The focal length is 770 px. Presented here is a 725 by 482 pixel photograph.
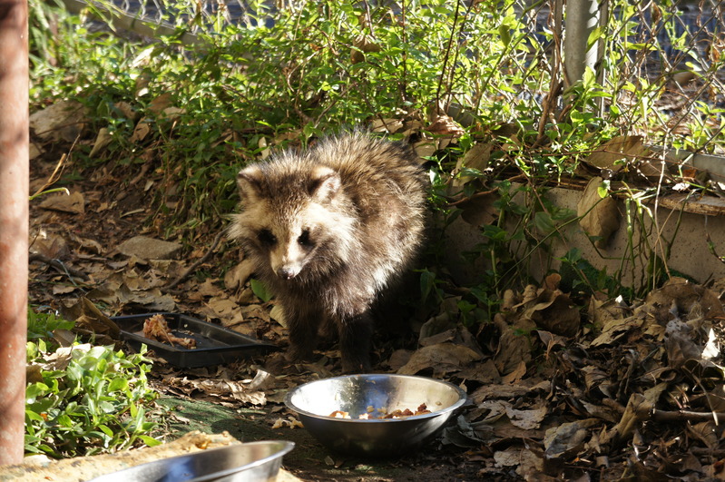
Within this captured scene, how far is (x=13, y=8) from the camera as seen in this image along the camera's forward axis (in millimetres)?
2301

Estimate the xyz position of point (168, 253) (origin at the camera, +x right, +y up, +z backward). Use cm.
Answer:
(-146, -10, -580)

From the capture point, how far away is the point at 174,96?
256 inches

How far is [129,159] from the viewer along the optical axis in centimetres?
662

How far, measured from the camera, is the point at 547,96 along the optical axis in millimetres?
4699

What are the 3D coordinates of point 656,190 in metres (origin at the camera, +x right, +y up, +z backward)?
(1.52, 0.26, -3.98)

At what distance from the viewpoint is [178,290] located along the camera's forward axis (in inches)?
215

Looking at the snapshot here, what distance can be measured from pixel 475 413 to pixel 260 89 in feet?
10.9

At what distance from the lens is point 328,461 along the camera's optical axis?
3.26 meters

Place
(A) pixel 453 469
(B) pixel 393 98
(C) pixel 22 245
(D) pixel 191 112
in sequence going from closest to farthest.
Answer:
(C) pixel 22 245 < (A) pixel 453 469 < (B) pixel 393 98 < (D) pixel 191 112

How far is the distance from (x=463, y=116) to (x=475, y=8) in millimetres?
707

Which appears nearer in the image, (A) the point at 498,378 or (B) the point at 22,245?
(B) the point at 22,245

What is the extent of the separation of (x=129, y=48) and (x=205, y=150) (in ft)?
10.8

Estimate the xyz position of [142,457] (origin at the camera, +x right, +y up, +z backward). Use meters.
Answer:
(-0.77, -0.76, -2.69)

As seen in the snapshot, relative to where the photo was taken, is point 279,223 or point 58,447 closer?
point 58,447

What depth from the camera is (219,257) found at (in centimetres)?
568

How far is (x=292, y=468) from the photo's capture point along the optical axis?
316cm

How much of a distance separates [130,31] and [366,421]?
6575 mm

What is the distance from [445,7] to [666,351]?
273 centimetres

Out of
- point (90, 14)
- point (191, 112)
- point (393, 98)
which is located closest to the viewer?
point (393, 98)

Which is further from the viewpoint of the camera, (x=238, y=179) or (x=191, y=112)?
(x=191, y=112)

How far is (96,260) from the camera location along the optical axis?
585 centimetres

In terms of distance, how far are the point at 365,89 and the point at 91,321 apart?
7.80ft
